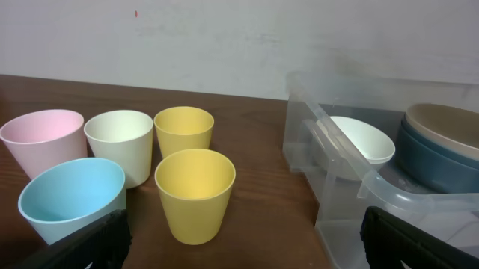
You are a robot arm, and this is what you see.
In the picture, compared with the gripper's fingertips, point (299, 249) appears lower.
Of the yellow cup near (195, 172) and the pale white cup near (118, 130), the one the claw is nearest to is the yellow cup.
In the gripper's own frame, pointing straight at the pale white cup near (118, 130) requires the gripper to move down.
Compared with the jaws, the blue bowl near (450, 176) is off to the right.
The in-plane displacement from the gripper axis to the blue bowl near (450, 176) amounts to 29.1 centimeters right and 12.7 centimeters down.
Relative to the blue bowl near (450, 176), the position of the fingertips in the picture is lower.
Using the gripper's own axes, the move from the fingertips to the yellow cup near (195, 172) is 5.1 centimeters left, 8.6 centimeters down and 15.5 centimeters forward.
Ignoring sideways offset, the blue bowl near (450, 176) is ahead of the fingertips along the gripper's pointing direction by 20.5 centimeters.
